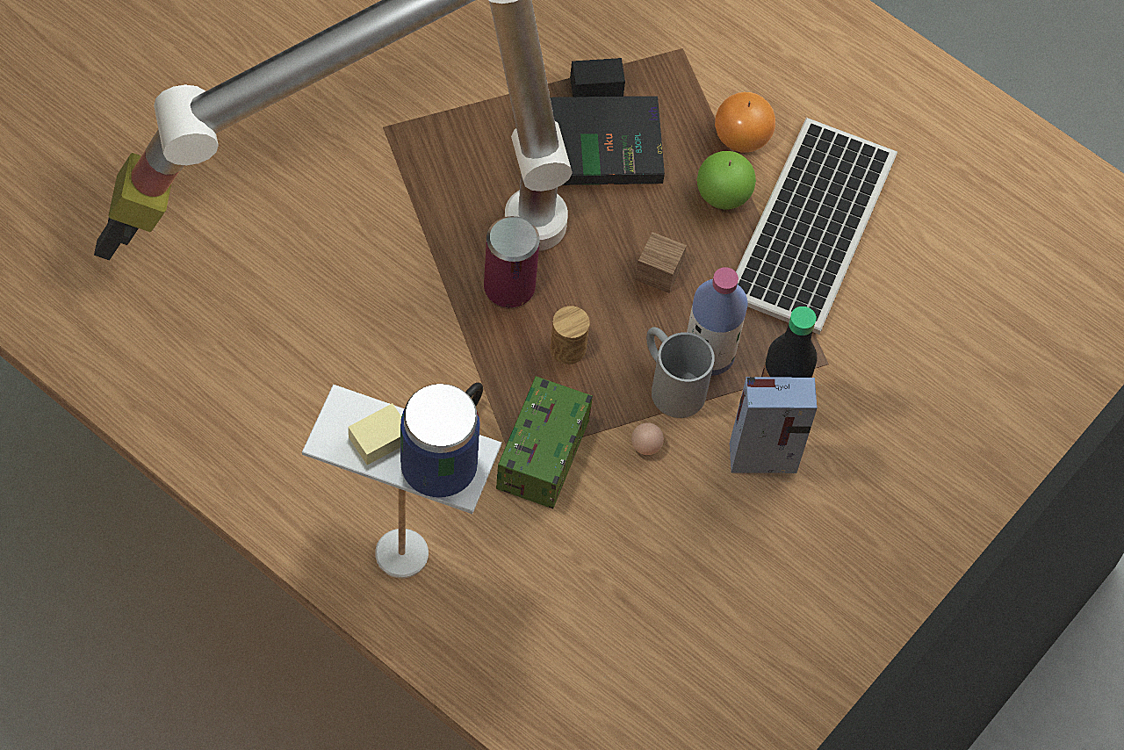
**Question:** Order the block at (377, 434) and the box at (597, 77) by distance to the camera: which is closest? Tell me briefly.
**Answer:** The block is closer.

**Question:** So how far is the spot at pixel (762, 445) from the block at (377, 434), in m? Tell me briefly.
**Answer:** ~0.53 metres

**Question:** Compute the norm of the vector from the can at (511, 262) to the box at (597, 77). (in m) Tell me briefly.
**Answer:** Looks like 0.36 metres.

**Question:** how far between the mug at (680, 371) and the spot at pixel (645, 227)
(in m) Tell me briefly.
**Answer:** roughly 0.22 metres

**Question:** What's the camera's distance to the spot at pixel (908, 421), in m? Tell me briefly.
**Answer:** Looks like 3.14 metres.

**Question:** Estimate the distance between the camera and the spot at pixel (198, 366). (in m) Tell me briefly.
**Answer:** Estimated at 3.12 metres.

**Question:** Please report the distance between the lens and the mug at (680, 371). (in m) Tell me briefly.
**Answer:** It's roughly 3.15 metres from the lens.

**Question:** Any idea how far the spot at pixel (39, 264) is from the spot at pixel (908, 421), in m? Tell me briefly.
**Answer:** My estimate is 1.12 metres.

